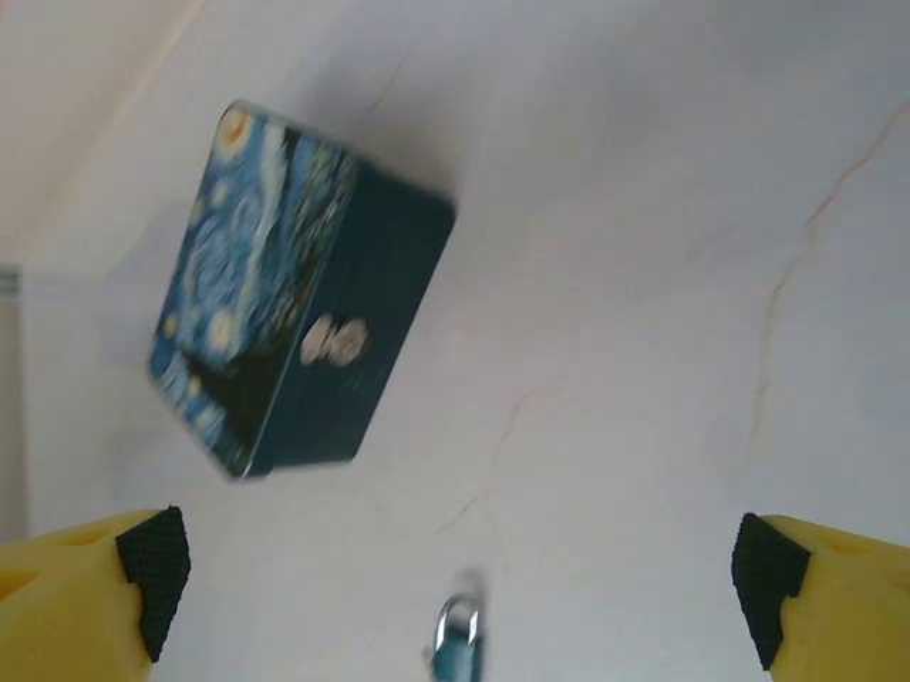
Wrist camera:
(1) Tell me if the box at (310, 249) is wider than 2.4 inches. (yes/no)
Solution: yes
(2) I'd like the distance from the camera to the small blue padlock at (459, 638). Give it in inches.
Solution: 10.8 inches
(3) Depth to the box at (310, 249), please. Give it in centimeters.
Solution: 25.4 centimeters
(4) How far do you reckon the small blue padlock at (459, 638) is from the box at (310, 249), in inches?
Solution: 7.9 inches
